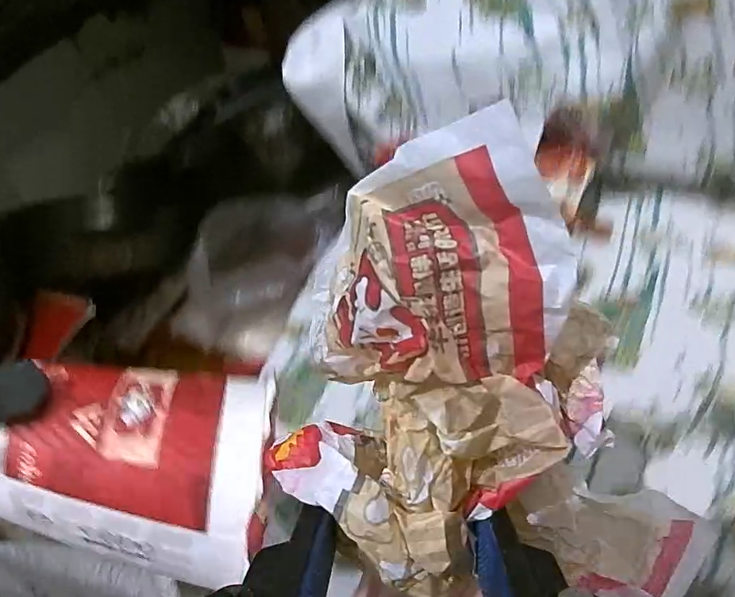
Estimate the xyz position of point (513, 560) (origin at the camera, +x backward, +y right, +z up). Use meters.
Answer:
(-0.082, 0.028, -0.050)

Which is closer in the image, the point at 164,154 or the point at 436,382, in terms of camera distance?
the point at 436,382

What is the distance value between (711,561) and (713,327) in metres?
0.17

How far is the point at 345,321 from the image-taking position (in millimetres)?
116

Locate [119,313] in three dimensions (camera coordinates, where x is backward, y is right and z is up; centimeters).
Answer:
(-62.8, -35.1, -1.0)

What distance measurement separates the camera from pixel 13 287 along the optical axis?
1.706 feet

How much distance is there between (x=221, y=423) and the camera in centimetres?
14.0

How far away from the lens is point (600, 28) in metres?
0.35

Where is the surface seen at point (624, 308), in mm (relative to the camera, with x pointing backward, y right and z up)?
(-337, 195, -2)

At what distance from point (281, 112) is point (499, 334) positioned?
550 mm

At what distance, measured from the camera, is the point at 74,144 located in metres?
0.74

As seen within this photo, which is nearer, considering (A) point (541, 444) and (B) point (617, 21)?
(A) point (541, 444)

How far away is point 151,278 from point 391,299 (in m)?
0.63

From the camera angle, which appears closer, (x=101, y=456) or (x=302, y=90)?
(x=101, y=456)

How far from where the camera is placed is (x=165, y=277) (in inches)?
26.25

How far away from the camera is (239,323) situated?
0.62m

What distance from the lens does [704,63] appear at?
27.6 cm

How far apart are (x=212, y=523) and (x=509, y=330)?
0.10 metres

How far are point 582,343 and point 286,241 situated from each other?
609mm

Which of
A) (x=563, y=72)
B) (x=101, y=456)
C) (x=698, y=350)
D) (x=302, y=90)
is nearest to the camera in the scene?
(x=101, y=456)

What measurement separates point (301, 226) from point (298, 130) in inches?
5.78

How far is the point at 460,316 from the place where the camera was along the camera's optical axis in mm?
98

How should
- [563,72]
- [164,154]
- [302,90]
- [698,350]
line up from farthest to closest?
1. [164,154]
2. [302,90]
3. [563,72]
4. [698,350]
